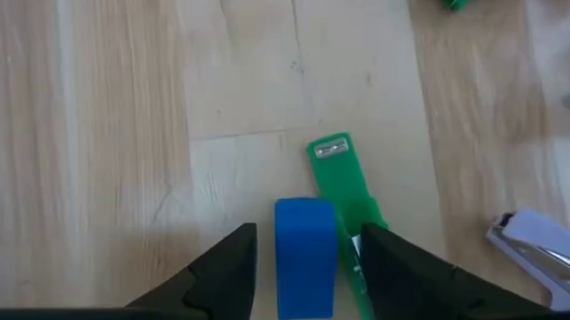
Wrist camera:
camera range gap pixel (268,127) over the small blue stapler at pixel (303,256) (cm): 2.5
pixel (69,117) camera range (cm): 12.6
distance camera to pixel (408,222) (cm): 12.6
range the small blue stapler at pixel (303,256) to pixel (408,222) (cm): 4.6
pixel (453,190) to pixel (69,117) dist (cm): 14.2
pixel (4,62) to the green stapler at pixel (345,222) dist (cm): 13.7
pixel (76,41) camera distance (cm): 13.0
